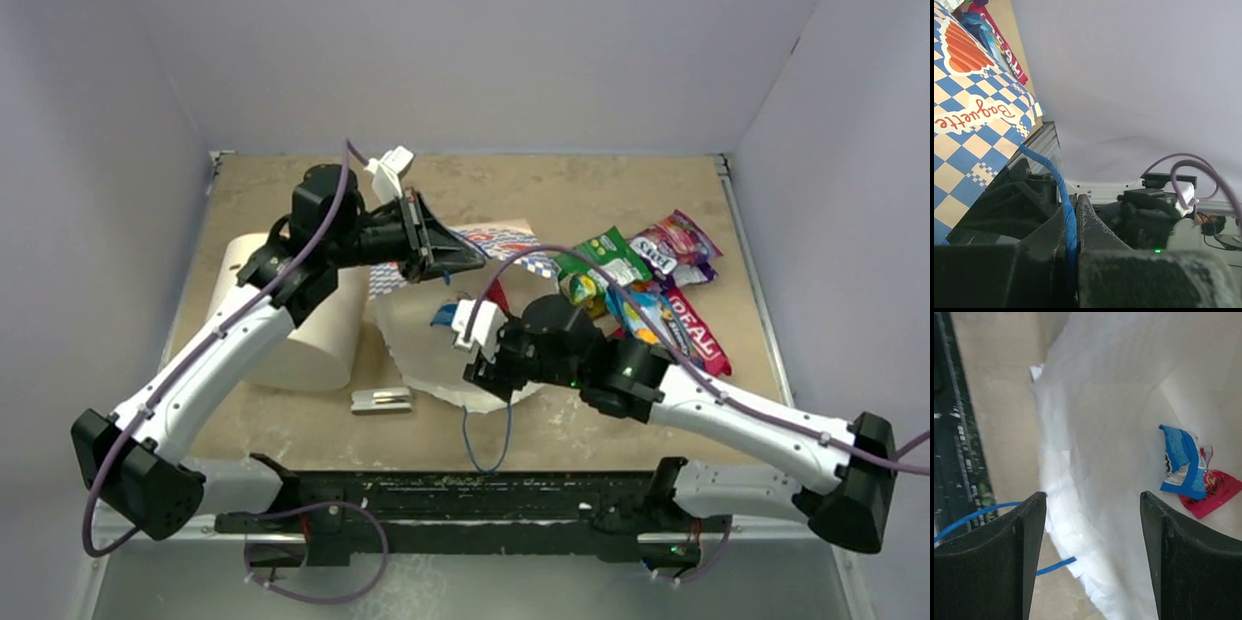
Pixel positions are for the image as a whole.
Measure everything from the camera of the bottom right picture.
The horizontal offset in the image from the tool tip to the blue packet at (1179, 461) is 0.124 m right.
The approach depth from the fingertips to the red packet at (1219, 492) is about 0.125 m.
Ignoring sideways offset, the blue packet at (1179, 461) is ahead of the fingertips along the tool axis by 0.156 m.
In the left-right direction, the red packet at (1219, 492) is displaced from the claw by 0.186 m right.
